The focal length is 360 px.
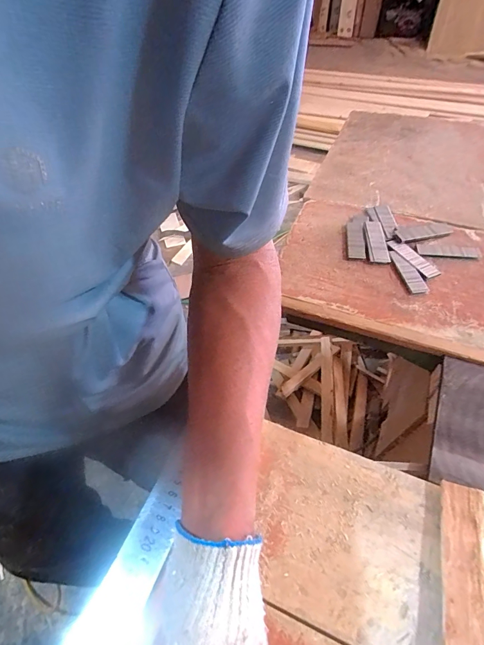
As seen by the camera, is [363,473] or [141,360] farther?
[141,360]

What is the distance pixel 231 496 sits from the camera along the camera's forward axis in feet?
0.790

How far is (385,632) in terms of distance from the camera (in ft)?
0.921

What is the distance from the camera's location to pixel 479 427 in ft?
1.248

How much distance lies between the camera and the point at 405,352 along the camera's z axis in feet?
1.520

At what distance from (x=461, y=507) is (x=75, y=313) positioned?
0.363 metres

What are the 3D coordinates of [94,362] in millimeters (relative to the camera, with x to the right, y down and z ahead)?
(-143, 39, 351)

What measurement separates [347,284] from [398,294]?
2.68 inches

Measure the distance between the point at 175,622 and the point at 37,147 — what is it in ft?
0.851

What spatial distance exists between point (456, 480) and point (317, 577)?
0.522 ft

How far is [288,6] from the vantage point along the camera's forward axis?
0.167 meters

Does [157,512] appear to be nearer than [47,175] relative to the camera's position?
No

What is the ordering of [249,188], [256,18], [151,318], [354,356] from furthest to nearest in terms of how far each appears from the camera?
[354,356] → [151,318] → [249,188] → [256,18]

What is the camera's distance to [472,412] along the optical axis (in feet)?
1.282

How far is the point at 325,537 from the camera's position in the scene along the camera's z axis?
32.2cm

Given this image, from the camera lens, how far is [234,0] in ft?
0.507

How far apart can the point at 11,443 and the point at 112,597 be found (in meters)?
0.208

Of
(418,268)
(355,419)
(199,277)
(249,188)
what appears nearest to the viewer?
(249,188)

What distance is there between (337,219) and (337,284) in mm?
156

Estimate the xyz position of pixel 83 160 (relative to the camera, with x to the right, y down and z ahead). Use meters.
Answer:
(-0.075, -0.077, 0.173)

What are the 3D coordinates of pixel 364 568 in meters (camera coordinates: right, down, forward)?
(0.104, 0.209, 0.306)

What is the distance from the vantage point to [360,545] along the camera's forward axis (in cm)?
31.8

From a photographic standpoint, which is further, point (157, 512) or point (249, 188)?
point (157, 512)
